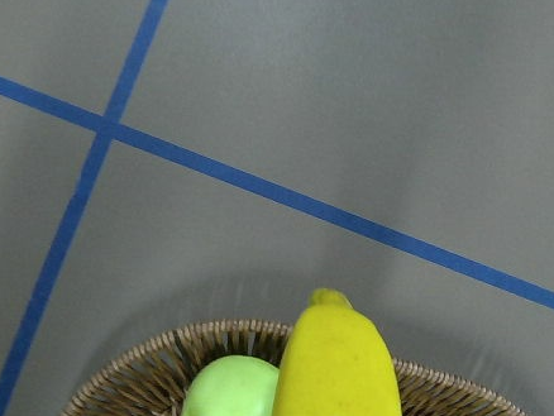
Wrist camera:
1. What depth does the camera see point (192, 17) at?
37.1 cm
2. Looking from the camera, how much further away is point (352, 192) than point (243, 336)?
5.2 cm
3. Give me the range from the camera to point (210, 258).
36.5 cm
4. How far back from the lens is point (304, 113)?
37.5 cm
5. Estimate how far from the lens point (200, 13) is.
37.2 cm
6. Compute the depth of point (95, 124) in camera coordinates.
36.2 cm
7. Can you estimate how far point (200, 13) is from point (192, 17)?
0.5 cm
